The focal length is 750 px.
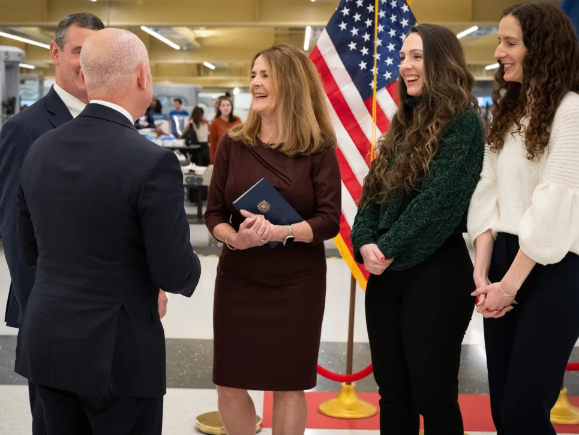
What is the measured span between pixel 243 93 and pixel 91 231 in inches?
746

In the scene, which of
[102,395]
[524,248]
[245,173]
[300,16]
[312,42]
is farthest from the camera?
[312,42]

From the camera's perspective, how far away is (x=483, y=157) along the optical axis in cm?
236

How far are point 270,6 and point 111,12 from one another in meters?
2.97

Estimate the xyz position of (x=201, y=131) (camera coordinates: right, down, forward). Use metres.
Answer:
(-1.54, -1.50, 12.96)

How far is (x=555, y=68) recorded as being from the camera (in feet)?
7.05

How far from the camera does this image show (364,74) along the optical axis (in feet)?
11.8

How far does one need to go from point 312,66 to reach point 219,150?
18.4 inches

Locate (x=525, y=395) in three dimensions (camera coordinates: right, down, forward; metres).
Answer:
(0.67, 0.51, 2.14)

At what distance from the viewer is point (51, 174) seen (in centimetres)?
175

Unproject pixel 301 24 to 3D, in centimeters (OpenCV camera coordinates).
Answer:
(22, -351, 1357)

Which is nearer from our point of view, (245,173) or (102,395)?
(102,395)

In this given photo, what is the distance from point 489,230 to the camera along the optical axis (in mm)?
2269

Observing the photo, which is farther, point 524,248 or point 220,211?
point 220,211

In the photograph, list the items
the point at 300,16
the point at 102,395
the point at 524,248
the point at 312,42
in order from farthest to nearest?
1. the point at 312,42
2. the point at 300,16
3. the point at 524,248
4. the point at 102,395

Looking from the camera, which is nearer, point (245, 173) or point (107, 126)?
point (107, 126)

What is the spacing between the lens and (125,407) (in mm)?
1827

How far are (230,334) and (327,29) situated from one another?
5.45 ft

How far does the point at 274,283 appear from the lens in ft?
8.74

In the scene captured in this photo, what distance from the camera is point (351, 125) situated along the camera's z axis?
3584mm

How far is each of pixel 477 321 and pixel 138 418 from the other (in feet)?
14.9

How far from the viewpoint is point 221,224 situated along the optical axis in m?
2.69

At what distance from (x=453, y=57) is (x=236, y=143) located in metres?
0.84
